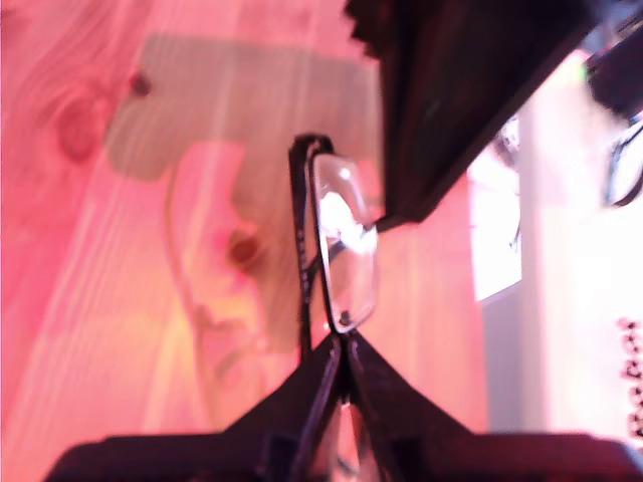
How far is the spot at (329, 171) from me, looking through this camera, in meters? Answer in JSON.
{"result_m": 0.134}
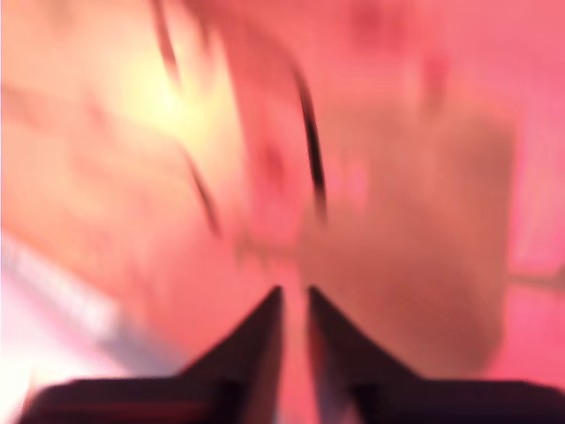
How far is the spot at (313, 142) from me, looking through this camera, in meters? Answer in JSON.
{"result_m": 0.249}
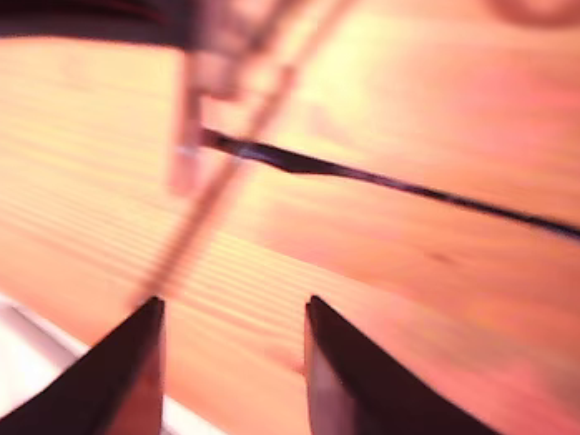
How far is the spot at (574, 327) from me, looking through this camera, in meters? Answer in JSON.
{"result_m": 0.232}
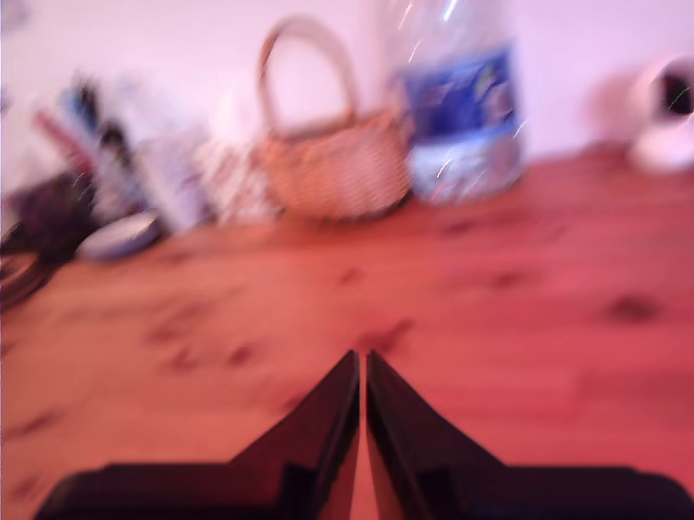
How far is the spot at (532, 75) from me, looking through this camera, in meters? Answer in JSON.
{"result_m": 0.672}
